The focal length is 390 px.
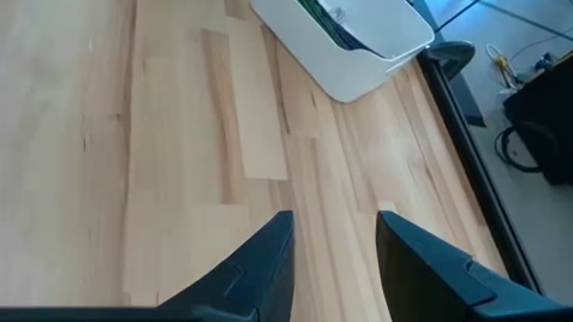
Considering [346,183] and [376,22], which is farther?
[376,22]

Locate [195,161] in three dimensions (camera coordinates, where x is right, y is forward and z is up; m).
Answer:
(-0.075, 0.327, -0.001)

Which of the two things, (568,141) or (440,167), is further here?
(568,141)

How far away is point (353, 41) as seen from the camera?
18.63 inches

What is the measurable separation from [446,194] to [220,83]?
0.28 m

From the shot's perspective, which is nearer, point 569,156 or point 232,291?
point 232,291

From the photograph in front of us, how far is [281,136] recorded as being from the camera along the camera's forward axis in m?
0.38

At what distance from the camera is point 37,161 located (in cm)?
27.5

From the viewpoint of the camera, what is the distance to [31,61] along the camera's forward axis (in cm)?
31.1

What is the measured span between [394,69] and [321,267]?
0.24 m

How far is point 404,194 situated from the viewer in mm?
412

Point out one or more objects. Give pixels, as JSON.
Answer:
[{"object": "tray", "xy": [369, 47]}]

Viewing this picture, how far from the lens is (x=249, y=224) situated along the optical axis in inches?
12.52

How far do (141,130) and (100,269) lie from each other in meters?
0.12

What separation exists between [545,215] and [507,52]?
4.878 ft

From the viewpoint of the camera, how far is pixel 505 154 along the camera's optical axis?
2120 mm

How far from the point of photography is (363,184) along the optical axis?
0.39m

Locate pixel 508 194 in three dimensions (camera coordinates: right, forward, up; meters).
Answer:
(1.149, 1.938, -0.171)
